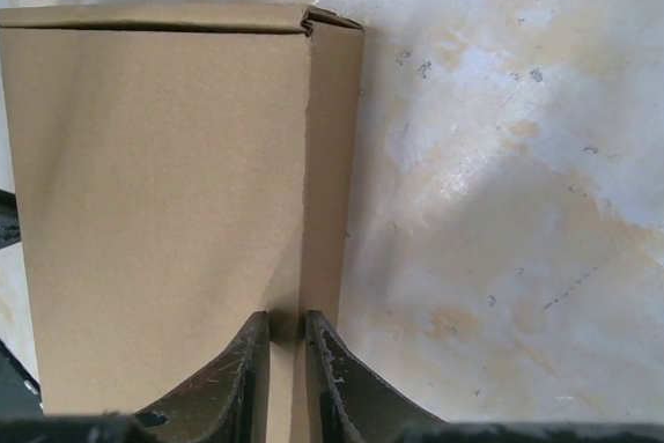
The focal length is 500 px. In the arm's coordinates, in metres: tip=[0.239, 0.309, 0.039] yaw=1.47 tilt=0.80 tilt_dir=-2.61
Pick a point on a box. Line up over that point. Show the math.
Box: pixel (181, 104)
Spot straight below the gripper: (289, 321)
Gap right in the image ~ -0.031 m
Gap up in the image ~ 0.062 m
Image right, in the arm's axes = (cos(yaw), sin(yaw)) = (cos(1.47), sin(1.47)) = (0.101, 0.995)
Image up, in the arm's axes = (-sin(yaw), cos(yaw)) = (-0.995, 0.101)
Move = gap right * image right + gap up * image up = -0.031 * (0.101, 0.995) + 0.062 * (-0.995, 0.101) = (-0.065, -0.025) m
Goal = tip + move = (0.239, 0.309) + (-0.065, -0.025) = (0.174, 0.284) m
Length of the move = sqrt((-0.065)**2 + (-0.025)**2) = 0.070 m
Lined up already (within 0.02 m)? 0.070 >= 0.02, so no
